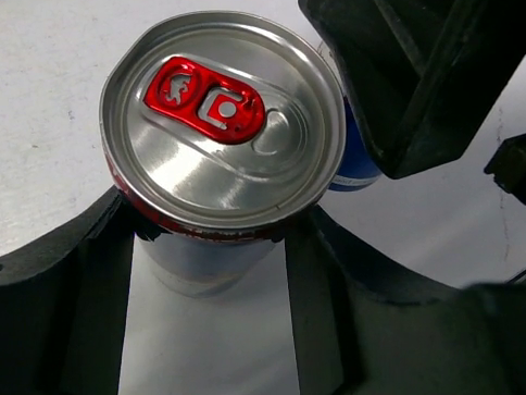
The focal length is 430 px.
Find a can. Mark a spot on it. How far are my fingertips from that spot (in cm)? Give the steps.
Where the fingertips would meet: at (216, 193), depth ≈ 14.9 cm
Can: at (224, 130), depth ≈ 9.8 cm
Ahead = object depth − fingertip depth = 9.8 − 14.9 = -5.1 cm
Right of the fingertips ≈ 0.4 cm
Down from the fingertips ≈ -2.1 cm
Distance = √(ahead² + right² + down²) = √((-5.1)² + 0.4² + (-2.1)²) = 5.5 cm
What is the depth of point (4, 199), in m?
0.200
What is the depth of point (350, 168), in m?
0.170
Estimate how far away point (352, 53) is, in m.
0.114
